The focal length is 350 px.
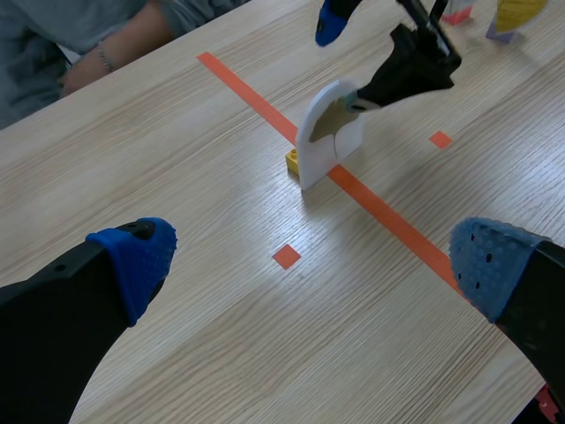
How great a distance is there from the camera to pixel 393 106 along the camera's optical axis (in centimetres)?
40.1

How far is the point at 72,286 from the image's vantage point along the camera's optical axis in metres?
0.070

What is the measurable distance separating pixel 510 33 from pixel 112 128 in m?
0.511

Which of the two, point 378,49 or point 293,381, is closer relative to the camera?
point 293,381

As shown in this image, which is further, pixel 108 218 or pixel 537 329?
pixel 108 218

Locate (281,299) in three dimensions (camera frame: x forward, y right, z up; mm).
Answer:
(309, -4, -72)

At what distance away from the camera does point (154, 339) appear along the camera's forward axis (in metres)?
0.303

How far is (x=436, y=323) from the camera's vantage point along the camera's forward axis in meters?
0.286

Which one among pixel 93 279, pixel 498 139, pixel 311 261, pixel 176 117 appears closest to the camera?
pixel 93 279

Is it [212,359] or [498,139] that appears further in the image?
[498,139]

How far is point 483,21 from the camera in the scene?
0.454 meters

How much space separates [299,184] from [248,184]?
0.180ft

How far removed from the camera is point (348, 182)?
0.359 m

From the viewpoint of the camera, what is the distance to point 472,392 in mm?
259

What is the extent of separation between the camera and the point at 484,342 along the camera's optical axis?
0.275 m

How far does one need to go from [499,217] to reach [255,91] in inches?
12.16

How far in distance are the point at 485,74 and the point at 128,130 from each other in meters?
0.439

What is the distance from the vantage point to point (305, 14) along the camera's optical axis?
19.68 inches

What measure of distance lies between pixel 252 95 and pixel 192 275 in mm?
237

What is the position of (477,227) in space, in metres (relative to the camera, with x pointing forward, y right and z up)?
(0.094, 0.052, -0.002)

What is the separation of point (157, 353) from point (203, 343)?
1.60 inches

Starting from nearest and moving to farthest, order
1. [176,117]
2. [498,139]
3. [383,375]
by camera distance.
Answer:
[383,375] → [498,139] → [176,117]

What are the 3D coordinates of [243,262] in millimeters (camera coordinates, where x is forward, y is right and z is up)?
(329, -40, -42)
